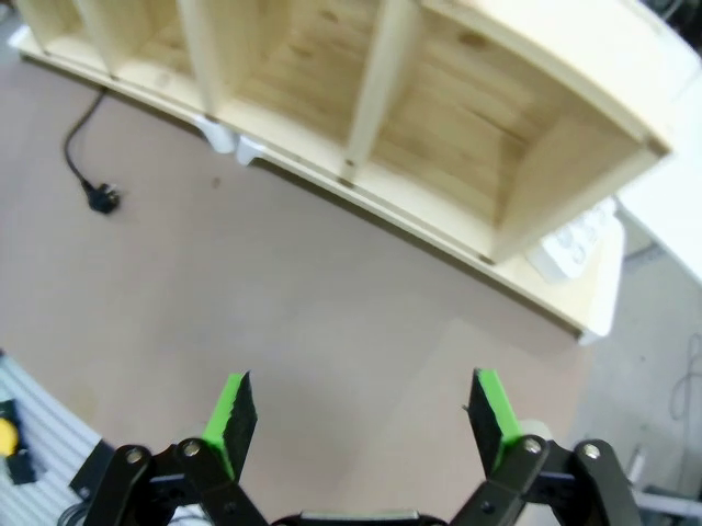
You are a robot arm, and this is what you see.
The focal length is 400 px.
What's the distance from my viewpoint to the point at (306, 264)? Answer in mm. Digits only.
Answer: 484
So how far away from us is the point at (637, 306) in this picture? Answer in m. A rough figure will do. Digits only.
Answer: 1.59
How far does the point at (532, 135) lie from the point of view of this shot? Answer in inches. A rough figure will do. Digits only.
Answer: 19
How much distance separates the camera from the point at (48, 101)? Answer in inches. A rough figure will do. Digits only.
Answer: 19
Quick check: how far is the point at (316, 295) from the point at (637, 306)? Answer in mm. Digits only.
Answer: 1830
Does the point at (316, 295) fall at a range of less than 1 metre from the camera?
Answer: yes
